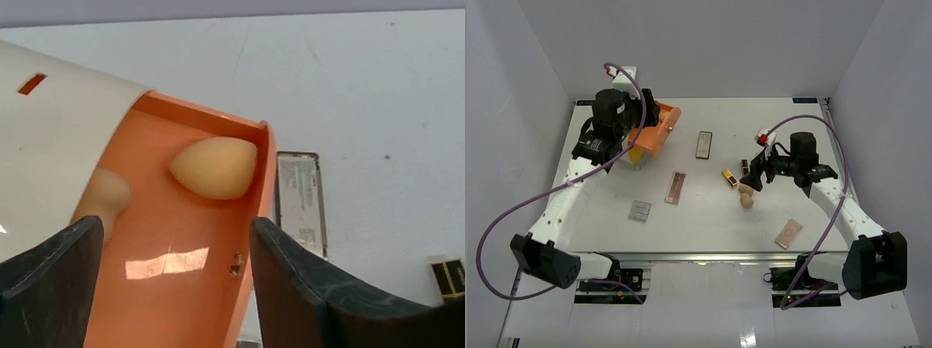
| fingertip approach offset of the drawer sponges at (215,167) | 85 millimeters |
